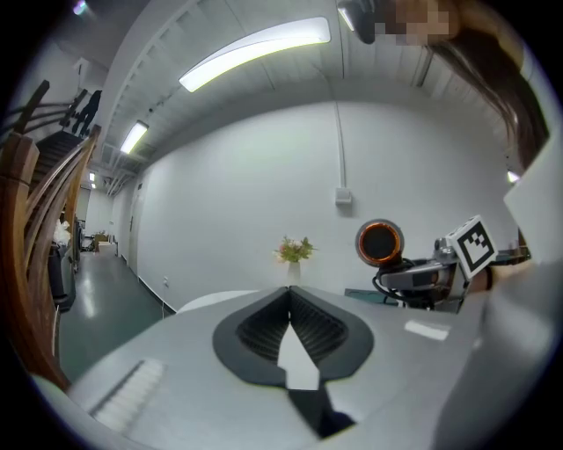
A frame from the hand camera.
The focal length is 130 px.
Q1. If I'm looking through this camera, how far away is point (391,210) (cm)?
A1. 61.0 cm

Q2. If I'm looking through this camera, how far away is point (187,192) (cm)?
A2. 119.9 cm

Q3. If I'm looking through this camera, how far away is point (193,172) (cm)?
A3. 121.7 cm

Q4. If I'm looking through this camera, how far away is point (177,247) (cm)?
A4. 115.6 cm

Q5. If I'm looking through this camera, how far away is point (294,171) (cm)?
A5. 82.9 cm

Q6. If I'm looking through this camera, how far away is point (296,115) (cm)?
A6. 88.7 cm

